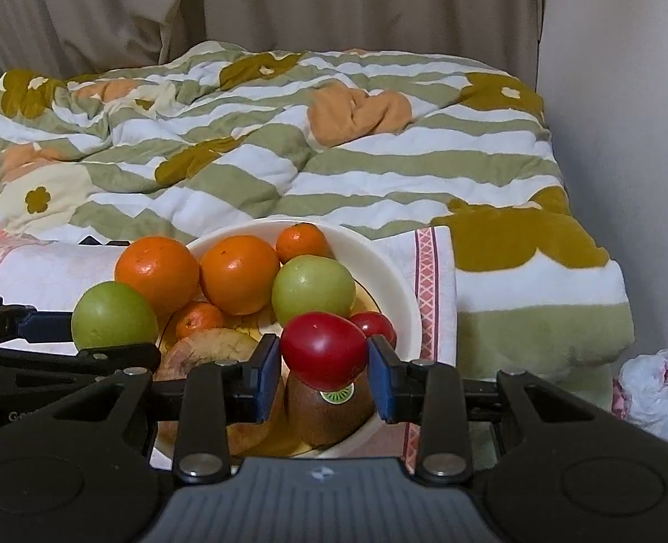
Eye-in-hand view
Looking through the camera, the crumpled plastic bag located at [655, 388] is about 47 cm away.
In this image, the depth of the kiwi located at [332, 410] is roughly 21 cm.
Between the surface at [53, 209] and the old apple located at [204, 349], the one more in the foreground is the old apple located at [204, 349].
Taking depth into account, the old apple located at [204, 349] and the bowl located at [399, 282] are 13 cm apart.
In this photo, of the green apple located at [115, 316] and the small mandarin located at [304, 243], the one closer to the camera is the green apple.
